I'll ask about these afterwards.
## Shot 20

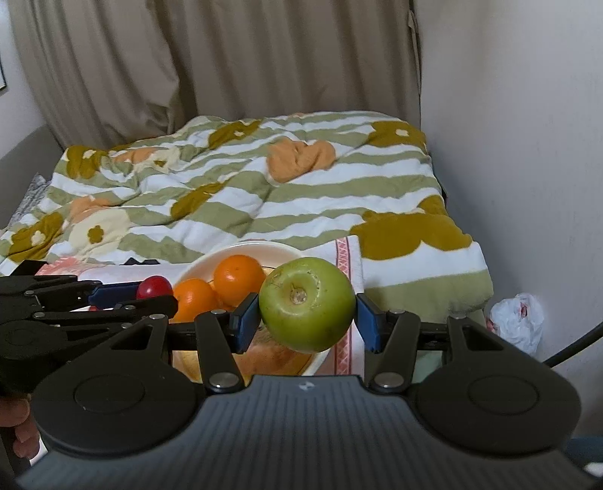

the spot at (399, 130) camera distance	951 millimetres.
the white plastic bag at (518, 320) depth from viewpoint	471 millimetres.
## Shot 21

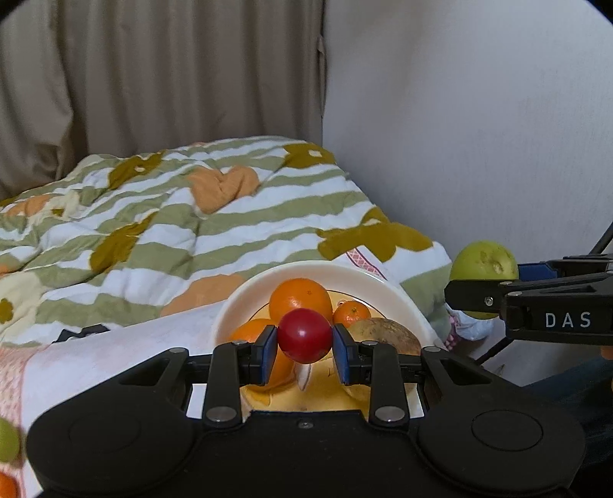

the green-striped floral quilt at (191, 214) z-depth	671 millimetres.
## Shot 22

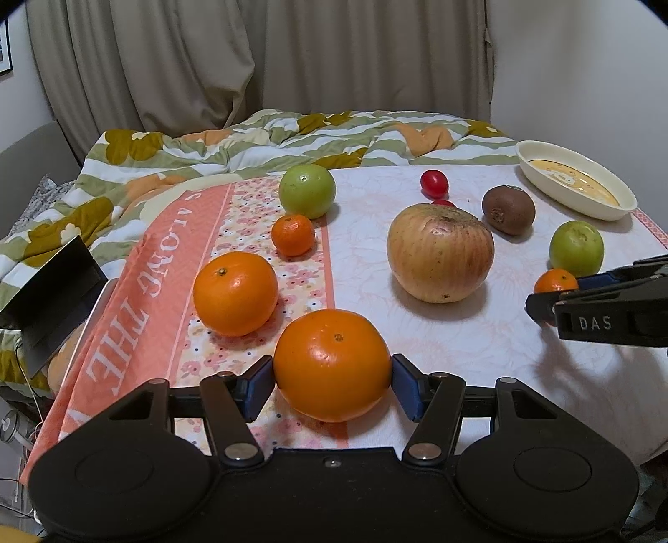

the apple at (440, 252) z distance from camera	171 millimetres.
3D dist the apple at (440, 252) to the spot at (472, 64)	1542 millimetres.
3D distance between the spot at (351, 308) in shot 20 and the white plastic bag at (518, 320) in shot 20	594 millimetres.
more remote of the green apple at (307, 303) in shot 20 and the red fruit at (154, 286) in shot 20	The red fruit.
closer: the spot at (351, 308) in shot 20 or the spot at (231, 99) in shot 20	The spot at (351, 308) in shot 20.
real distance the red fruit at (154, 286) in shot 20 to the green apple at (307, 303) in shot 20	137 millimetres.
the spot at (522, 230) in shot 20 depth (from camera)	530 millimetres.
